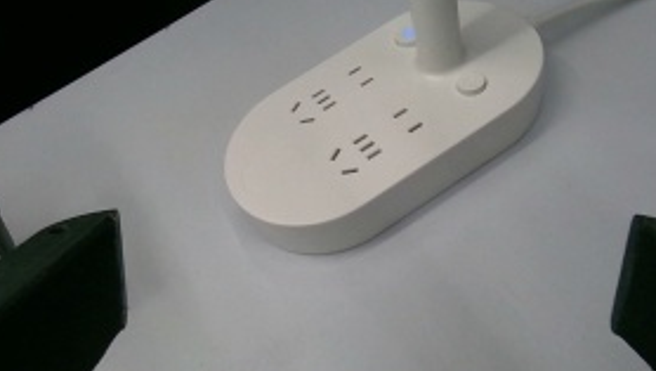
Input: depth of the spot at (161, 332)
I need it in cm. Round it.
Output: About 26 centimeters from the camera.
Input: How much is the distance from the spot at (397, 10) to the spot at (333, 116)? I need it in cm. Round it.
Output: Best guess: 13 centimeters.
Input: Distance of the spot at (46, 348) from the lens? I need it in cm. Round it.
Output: 7 centimeters, roughly.
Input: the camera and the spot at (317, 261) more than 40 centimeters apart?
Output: No.
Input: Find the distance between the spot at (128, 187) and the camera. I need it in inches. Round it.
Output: About 13 inches from the camera.
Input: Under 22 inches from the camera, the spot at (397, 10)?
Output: Yes.
